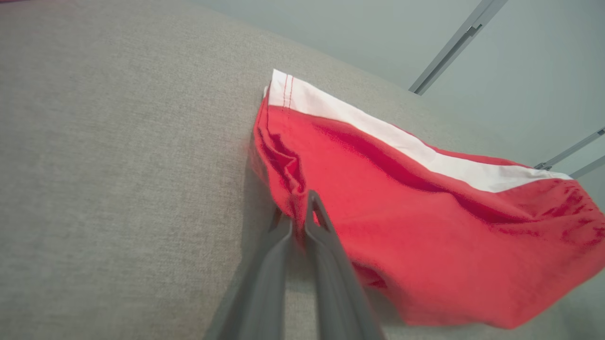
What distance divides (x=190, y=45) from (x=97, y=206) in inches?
6.41

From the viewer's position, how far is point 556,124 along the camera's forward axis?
0.858 meters

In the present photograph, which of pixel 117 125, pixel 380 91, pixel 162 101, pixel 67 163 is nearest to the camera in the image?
pixel 67 163

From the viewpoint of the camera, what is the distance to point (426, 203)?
169 mm

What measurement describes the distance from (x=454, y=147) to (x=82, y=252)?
0.361 m

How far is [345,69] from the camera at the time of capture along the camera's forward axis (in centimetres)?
32.9

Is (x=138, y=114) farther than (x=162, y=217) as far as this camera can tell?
Yes

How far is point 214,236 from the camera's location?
117 millimetres

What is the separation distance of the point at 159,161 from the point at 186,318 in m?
0.078

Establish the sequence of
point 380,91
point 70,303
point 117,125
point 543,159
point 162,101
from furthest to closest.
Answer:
point 543,159 > point 380,91 > point 162,101 > point 117,125 > point 70,303

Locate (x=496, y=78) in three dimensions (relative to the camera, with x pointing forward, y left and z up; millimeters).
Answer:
(728, -629, 280)

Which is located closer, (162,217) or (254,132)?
(162,217)

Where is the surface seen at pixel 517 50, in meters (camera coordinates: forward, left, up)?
(0.660, -0.643, 0.343)

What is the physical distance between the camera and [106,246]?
9.7 centimetres

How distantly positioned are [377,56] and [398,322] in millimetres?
689

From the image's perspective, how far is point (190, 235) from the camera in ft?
0.370

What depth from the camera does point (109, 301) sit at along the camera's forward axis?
0.290 feet

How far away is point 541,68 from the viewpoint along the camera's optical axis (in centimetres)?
69.7

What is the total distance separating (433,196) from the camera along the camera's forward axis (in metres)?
0.179

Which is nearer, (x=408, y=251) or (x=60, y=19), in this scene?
(x=408, y=251)

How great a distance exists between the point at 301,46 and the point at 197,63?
18.0cm

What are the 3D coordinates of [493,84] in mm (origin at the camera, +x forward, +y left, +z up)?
(745, -632, 266)

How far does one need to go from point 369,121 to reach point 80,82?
20.0cm
